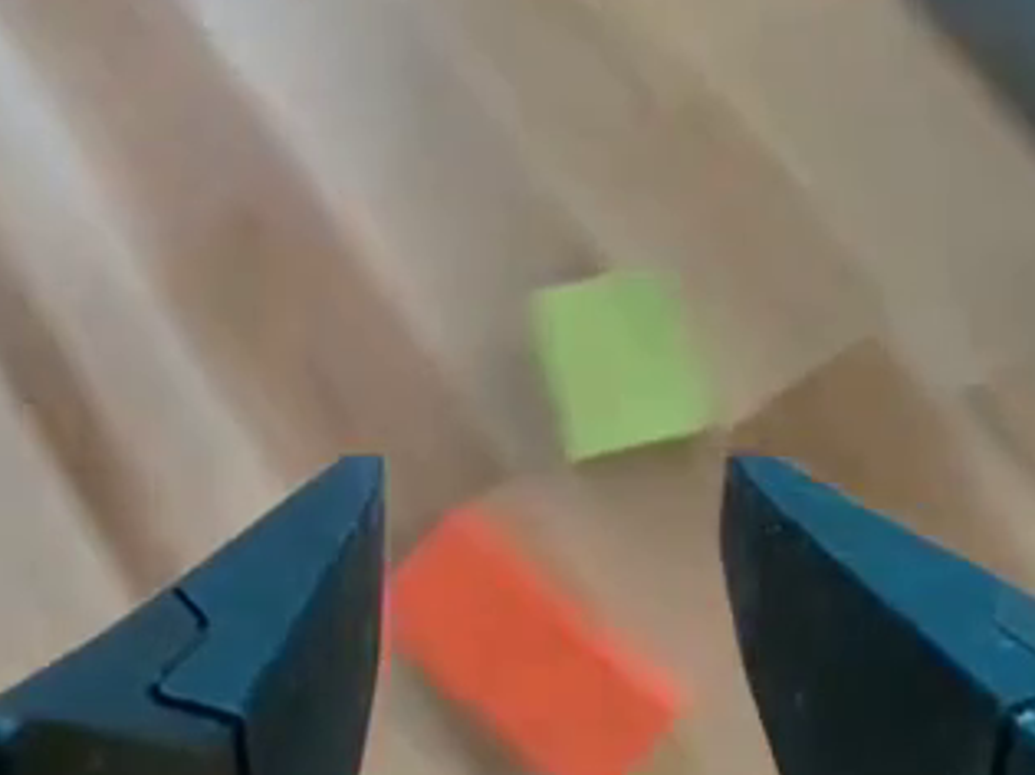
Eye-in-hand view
Please work out how wide the red block at x=524, y=658 is. Give it in mm. Leave out the unit.
32
how big is the red block at x=524, y=658 lengthwise
Give it in mm. Leave out the unit.
62
check: width of the small green block at x=619, y=359 < 58 millimeters? Return a boolean.
true
How much distance separates the camera from the red block at x=524, y=658? Give it in mm. Leave out the unit.
214
